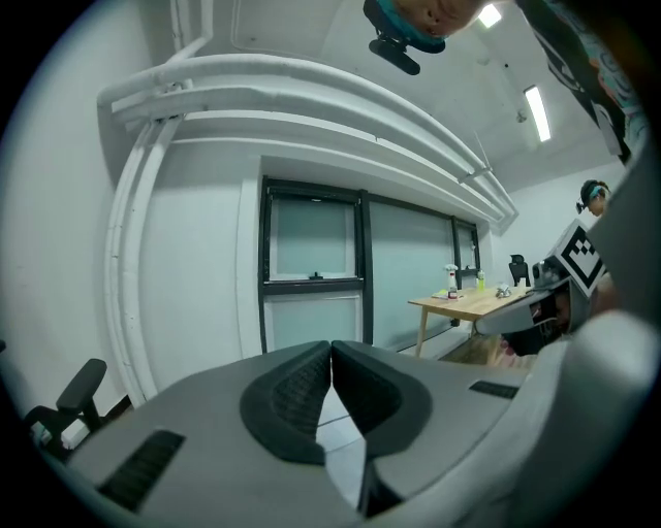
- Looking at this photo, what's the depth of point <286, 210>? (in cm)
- 123.5 centimeters
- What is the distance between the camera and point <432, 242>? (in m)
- 1.808 meters
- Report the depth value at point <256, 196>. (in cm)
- 86.6 centimeters
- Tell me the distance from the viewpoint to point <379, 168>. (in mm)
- 1187 millimeters
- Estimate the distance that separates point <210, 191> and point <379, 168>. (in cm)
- 127.9 centimeters
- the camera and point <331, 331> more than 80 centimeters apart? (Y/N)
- Y
